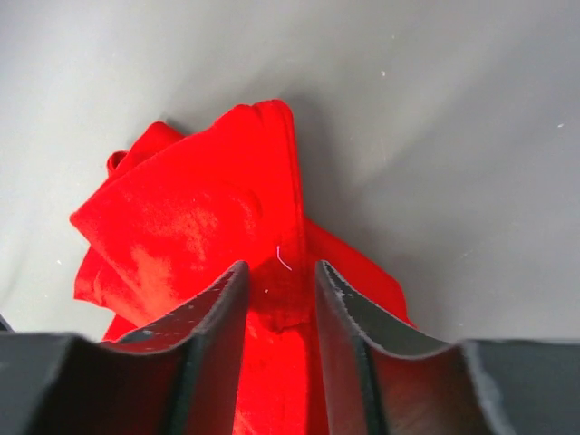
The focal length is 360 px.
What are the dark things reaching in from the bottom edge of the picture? Black gripper fingers
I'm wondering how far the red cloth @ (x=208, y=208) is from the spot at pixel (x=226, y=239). 1.5 centimetres.
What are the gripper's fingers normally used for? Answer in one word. Grasping
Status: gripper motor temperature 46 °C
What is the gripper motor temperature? The gripper motor temperature is 46 °C.
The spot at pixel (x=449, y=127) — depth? 15.7 centimetres.
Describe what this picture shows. A crumpled red cloth lies on a plain grey surface, with two black gripper fingers over it.
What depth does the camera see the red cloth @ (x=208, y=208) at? 15.6 centimetres.
